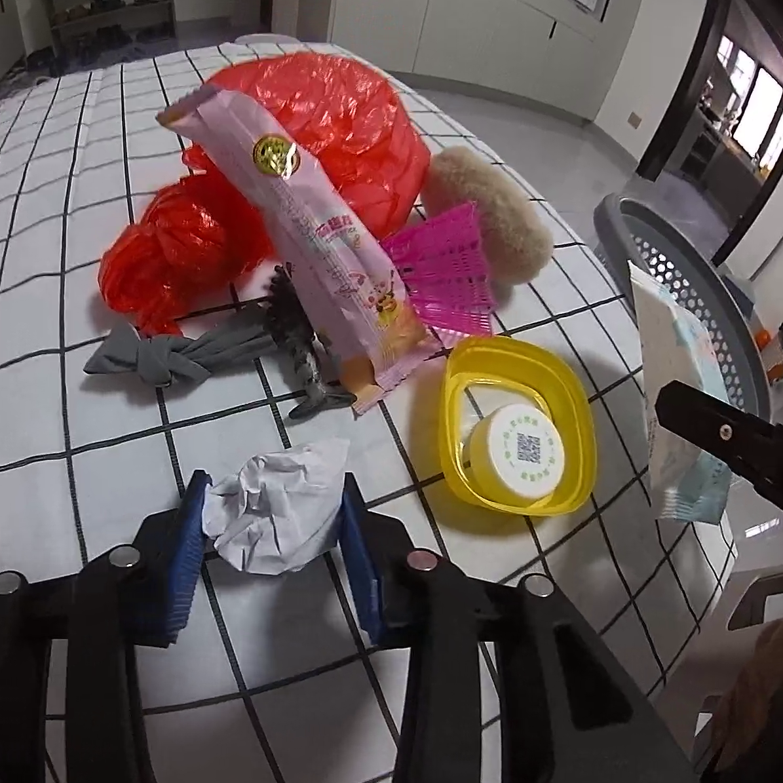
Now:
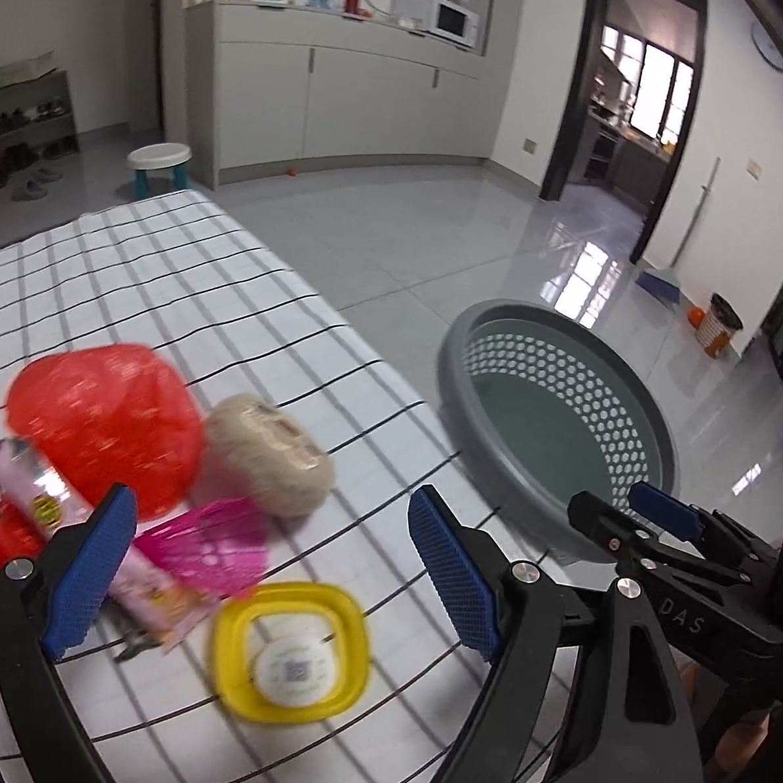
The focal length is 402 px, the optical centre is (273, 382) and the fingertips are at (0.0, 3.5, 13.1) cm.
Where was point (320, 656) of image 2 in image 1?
[550, 434]
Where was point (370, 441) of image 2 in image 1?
[553, 256]
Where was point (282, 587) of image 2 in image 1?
[504, 348]
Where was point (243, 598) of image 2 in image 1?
[462, 353]
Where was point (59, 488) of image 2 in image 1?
[290, 138]
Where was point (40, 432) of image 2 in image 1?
[263, 98]
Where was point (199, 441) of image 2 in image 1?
[421, 179]
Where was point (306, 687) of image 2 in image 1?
[539, 470]
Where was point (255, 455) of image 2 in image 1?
[497, 186]
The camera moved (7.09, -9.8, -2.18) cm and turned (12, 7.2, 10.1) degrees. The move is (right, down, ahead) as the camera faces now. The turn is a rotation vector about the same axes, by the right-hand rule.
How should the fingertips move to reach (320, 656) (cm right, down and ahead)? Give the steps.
Same point in image 1: (550, 434)
Lens distortion: too large to triangulate
Depth ≈ 15.5 cm
Right of the camera ≈ 2.2 cm
Down from the camera ≈ 12.8 cm
Offset = (right, down, depth) − fingertips = (2.2, 12.8, 15.5) − (0.0, 3.5, 13.1) = (2.2, 9.3, 2.4) cm
If I closed now, would that point be between the fingertips? no
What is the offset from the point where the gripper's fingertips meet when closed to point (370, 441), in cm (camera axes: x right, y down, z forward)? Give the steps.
Same point in image 1: (553, 256)
Lens distortion: too large to triangulate
Depth ≈ 25.2 cm
Right of the camera ≈ 6.2 cm
Down from the camera ≈ 3.9 cm
Offset = (right, down, depth) − fingertips = (6.2, 3.9, 25.2) − (0.0, 3.5, 13.1) = (6.2, 0.4, 12.1) cm
If I closed now, would that point be between the fingertips? no
